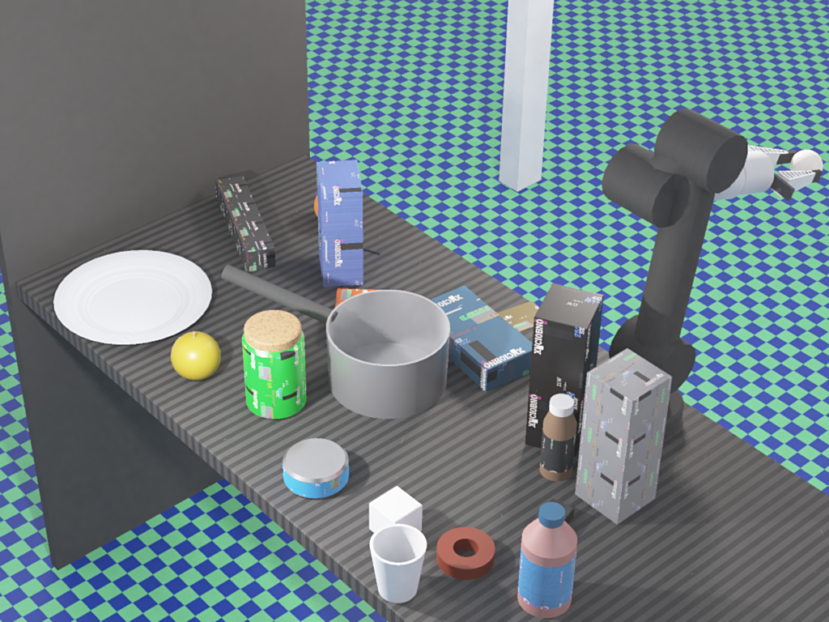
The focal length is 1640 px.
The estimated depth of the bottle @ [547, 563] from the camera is 1.91 m.
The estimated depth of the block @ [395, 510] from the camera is 2.04 m.
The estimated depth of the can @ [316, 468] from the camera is 2.11 m.
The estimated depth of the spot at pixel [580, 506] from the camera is 2.11 m.
